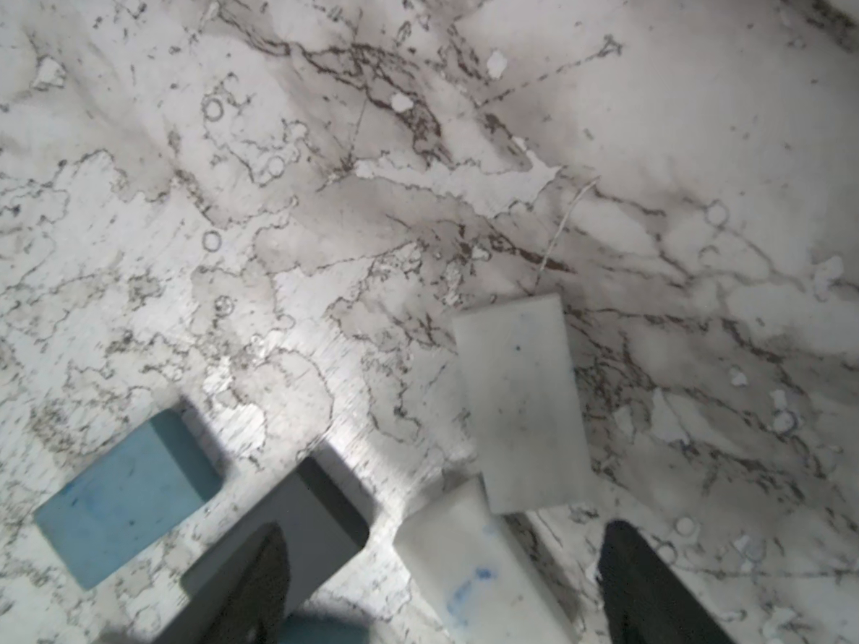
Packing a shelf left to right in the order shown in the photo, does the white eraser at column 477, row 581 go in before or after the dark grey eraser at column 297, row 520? After.
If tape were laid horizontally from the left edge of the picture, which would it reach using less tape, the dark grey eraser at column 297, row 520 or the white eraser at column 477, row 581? The dark grey eraser.
